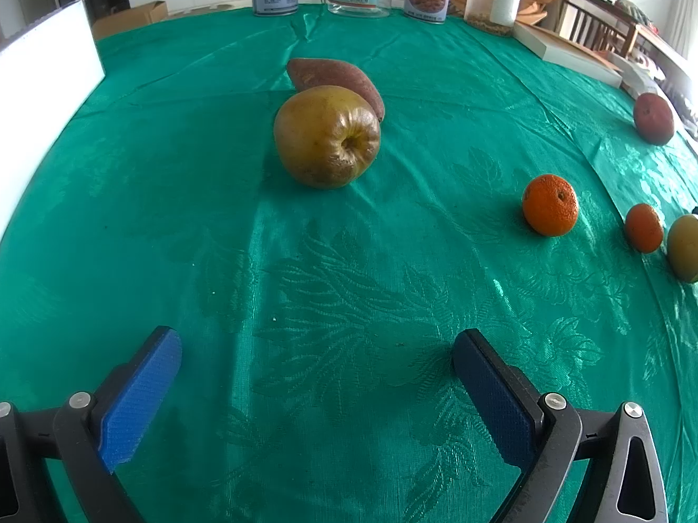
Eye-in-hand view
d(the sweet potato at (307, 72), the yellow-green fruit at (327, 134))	0.076m
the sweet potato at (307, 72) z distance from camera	0.174m
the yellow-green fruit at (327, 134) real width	0.045m
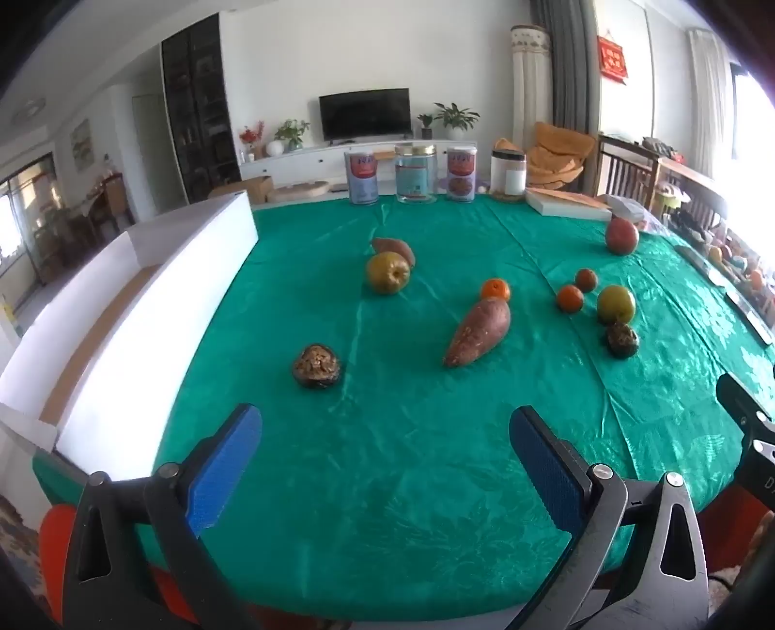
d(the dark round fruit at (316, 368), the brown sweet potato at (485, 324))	0.143m
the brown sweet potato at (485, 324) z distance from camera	0.240m
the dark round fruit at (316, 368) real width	0.037m
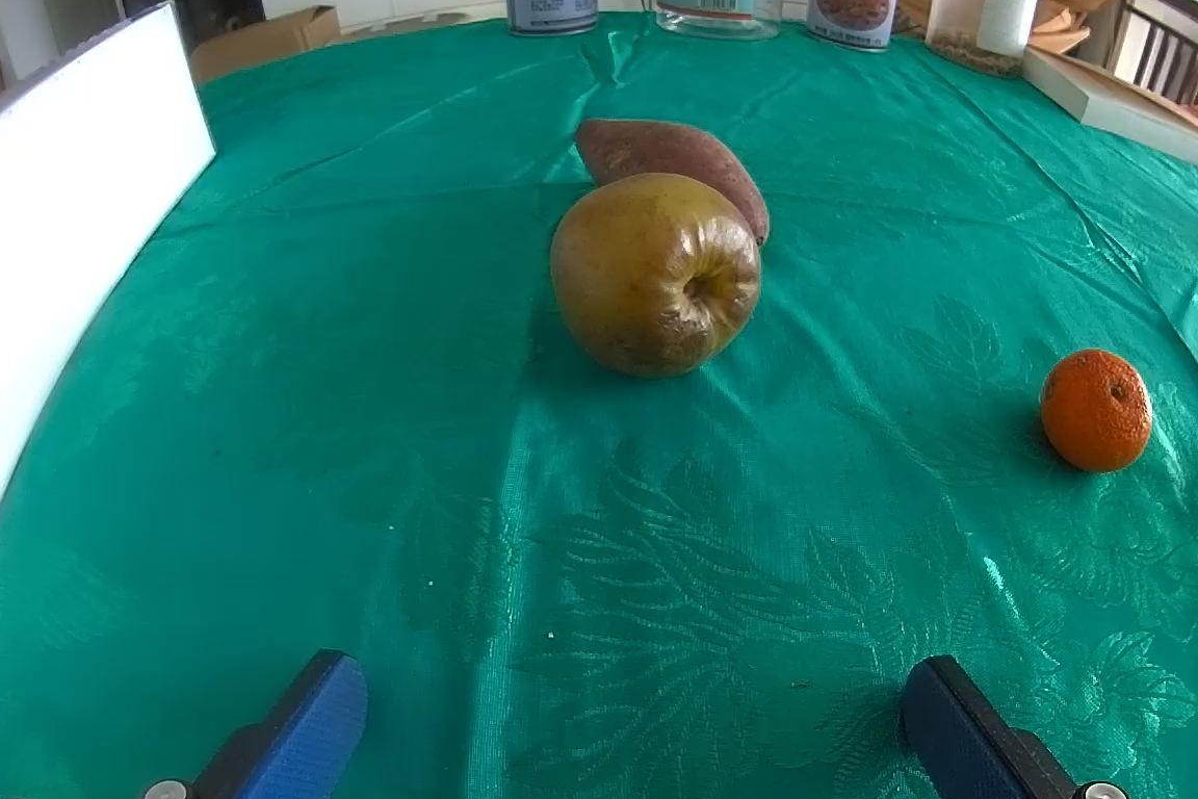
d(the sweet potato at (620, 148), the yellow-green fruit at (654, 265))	0.074m
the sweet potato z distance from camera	0.173m
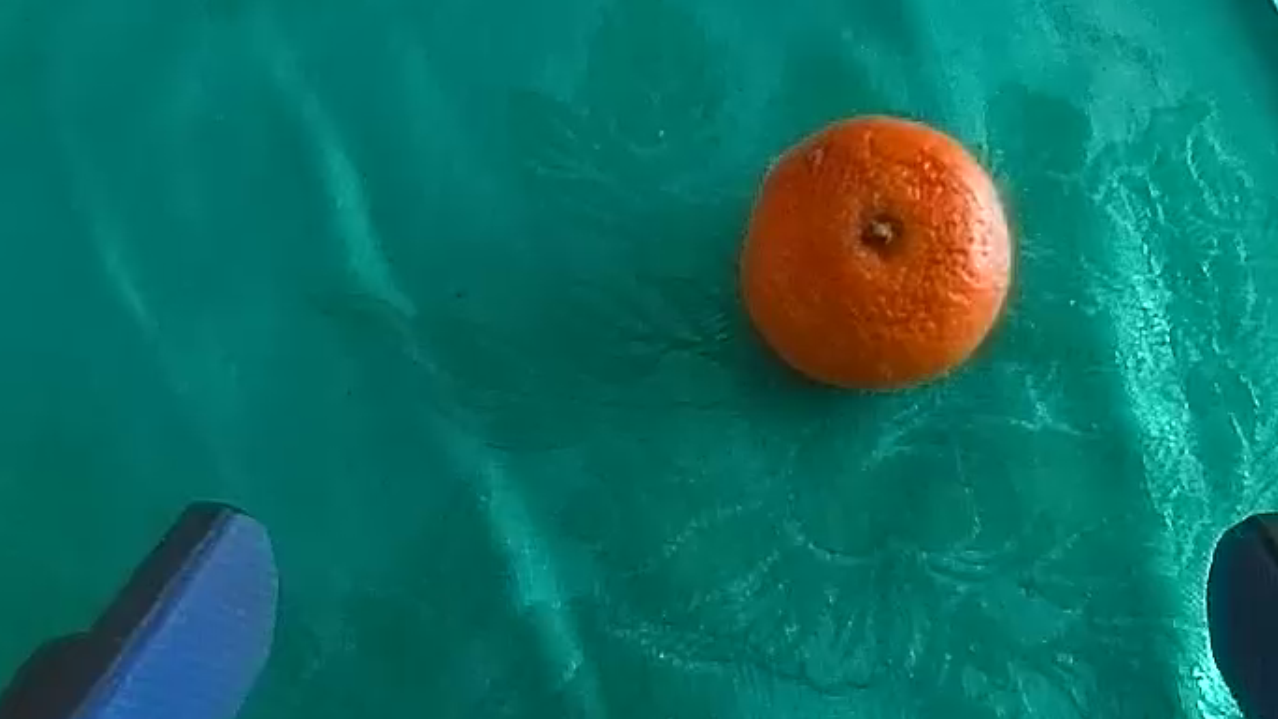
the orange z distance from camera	0.129m
